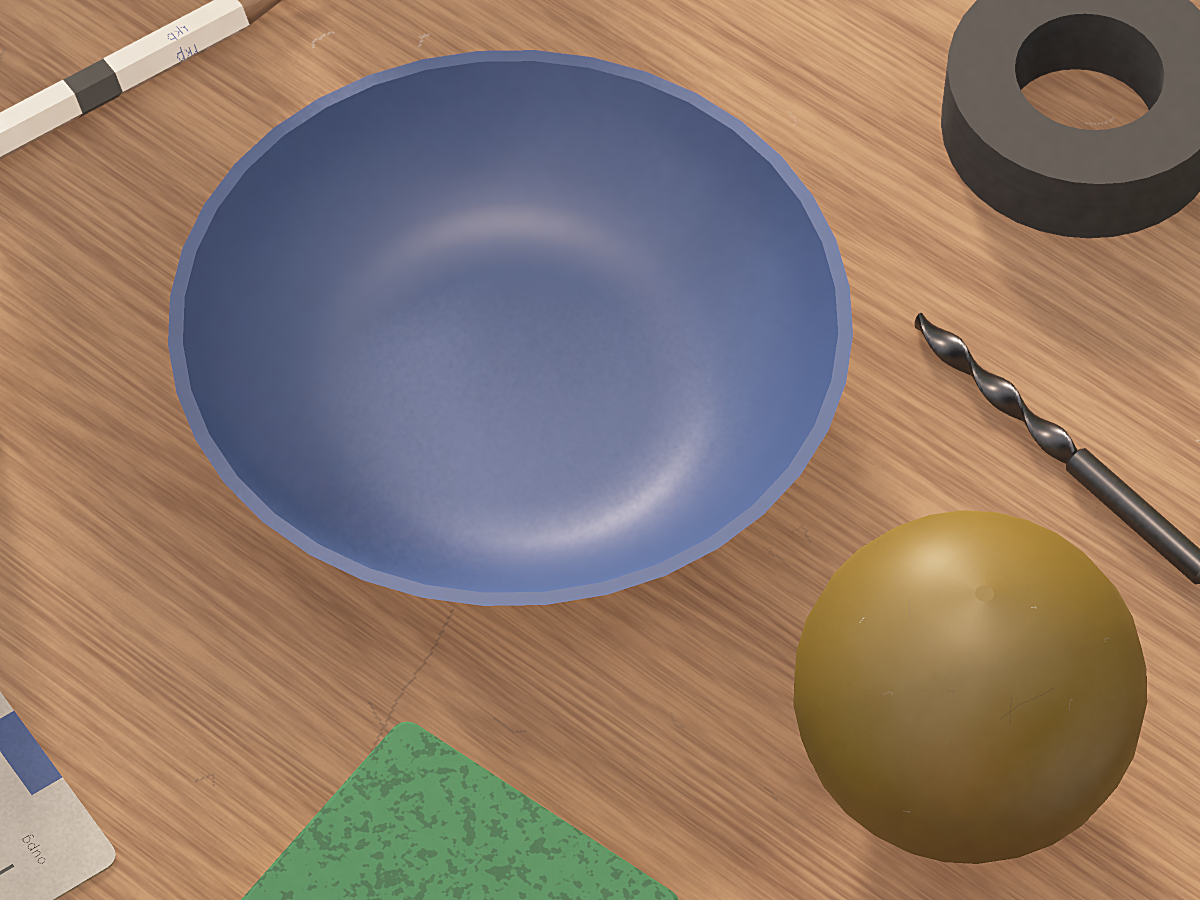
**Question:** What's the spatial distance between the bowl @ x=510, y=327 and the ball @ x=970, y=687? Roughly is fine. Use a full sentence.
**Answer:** As the crow flies, the bowl @ x=510, y=327 to the ball @ x=970, y=687 is 0.16 m.

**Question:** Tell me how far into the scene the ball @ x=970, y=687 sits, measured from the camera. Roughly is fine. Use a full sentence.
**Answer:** From the lens, the ball @ x=970, y=687 is about 0.75 m away.

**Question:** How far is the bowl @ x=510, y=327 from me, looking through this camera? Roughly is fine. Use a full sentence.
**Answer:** The bowl @ x=510, y=327 has a depth from the camera of 0.87 m.

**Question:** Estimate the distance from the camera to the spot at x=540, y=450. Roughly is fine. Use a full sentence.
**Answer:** Looking through the camera, the spot at x=540, y=450 is about 0.85 m away.

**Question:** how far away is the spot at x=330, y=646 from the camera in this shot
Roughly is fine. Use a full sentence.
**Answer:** The camera sees the spot at x=330, y=646 at a depth of 0.83 m.

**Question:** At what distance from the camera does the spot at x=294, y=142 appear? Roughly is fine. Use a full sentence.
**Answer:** The distance between the lens and the spot at x=294, y=142 is 0.87 m.

